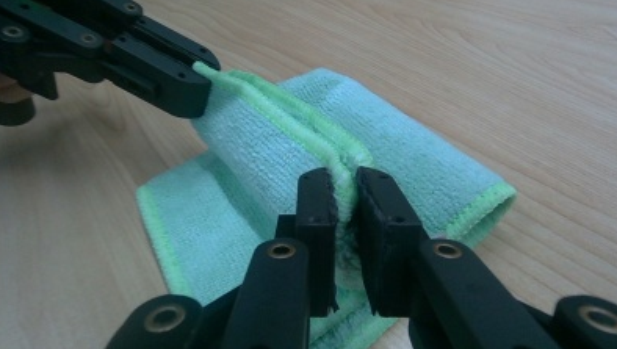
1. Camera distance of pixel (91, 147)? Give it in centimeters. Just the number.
22.1
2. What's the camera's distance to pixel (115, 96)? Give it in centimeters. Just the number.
26.1
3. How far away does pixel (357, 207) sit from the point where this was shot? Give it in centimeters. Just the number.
9.0
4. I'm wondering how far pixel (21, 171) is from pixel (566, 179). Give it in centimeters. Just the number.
30.4
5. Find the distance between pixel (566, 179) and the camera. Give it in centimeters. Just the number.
15.4
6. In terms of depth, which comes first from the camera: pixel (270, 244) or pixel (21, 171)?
pixel (270, 244)
